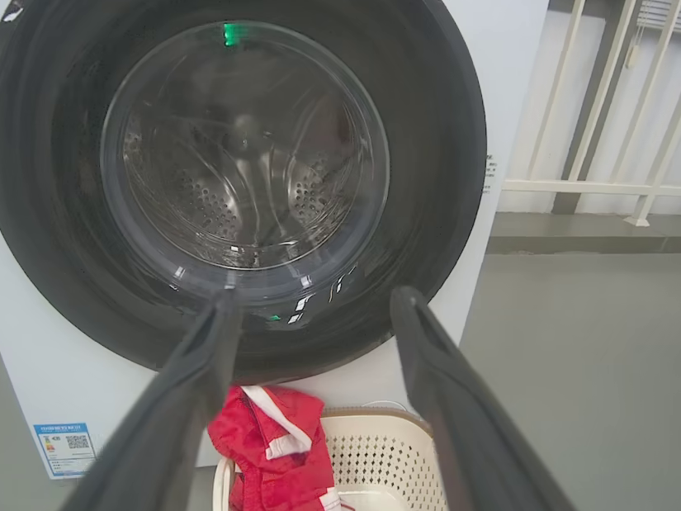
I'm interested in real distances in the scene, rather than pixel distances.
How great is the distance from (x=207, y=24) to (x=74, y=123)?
0.155 m

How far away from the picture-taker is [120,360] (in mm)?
494

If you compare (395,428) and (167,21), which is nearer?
(167,21)

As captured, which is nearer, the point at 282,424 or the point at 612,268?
the point at 282,424

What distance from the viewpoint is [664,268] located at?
159.9cm

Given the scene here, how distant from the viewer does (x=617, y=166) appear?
1720 mm

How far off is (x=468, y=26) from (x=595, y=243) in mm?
1542

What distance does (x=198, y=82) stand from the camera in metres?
0.404

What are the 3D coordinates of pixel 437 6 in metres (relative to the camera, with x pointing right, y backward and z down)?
(0.087, -0.364, -0.222)

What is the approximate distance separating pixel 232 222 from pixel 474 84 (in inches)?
12.13

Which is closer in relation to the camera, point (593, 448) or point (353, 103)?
point (353, 103)

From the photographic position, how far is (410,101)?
40.9 cm

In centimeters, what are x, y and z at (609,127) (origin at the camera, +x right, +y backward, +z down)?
(113.6, -175.0, -54.0)

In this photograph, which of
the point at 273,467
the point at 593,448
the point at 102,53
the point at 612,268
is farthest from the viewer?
the point at 612,268

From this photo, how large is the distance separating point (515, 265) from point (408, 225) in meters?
1.176

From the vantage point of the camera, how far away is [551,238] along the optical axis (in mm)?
1612

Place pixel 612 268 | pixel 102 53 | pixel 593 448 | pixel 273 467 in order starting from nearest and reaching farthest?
pixel 102 53
pixel 273 467
pixel 593 448
pixel 612 268

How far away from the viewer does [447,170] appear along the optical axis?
0.439 metres

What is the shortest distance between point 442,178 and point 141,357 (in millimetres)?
401

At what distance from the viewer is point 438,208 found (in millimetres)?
458

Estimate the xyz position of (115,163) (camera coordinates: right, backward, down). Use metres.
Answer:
(-0.239, -0.416, -0.098)

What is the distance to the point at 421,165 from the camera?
17.35 inches

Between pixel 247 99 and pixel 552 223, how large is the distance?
5.485ft
